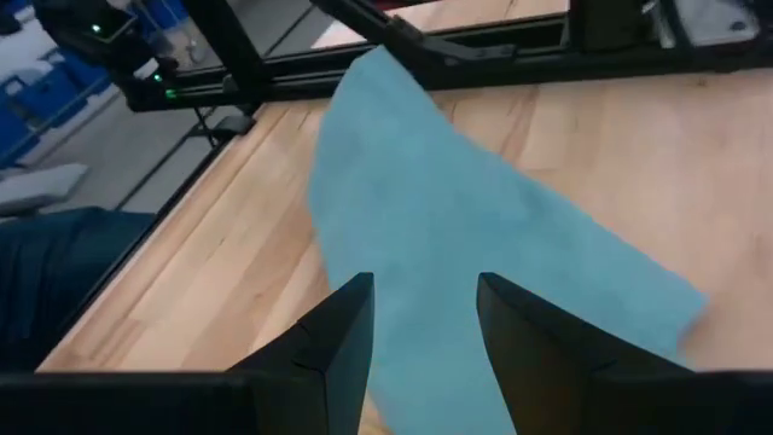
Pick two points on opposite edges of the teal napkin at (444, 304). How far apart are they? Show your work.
Real size ~ 15.7 cm
Opposite edges: (374, 396), (538, 184)
Size in the image = sqrt((538 - 374)**2 + (396 - 184)**2) = 268 px
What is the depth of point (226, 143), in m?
0.435
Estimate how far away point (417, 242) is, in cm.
25.0
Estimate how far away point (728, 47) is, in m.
0.252
